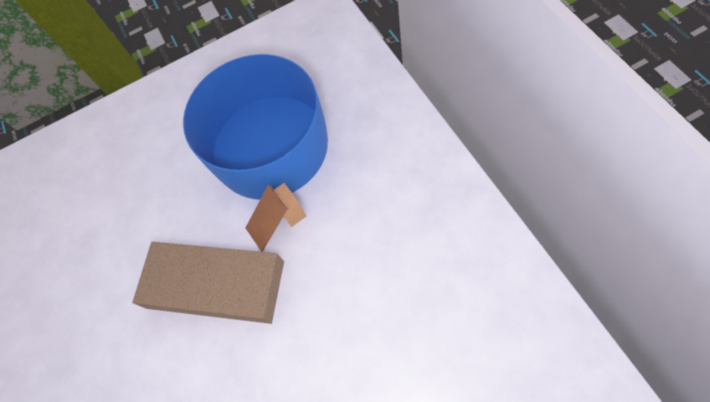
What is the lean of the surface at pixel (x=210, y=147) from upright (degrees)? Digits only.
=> 6
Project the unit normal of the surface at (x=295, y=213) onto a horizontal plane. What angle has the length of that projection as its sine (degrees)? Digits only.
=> 90
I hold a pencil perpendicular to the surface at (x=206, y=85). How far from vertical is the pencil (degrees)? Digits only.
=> 89
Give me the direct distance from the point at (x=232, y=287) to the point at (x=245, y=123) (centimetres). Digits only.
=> 34
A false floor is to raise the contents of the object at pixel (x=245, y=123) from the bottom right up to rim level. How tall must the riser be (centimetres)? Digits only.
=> 12
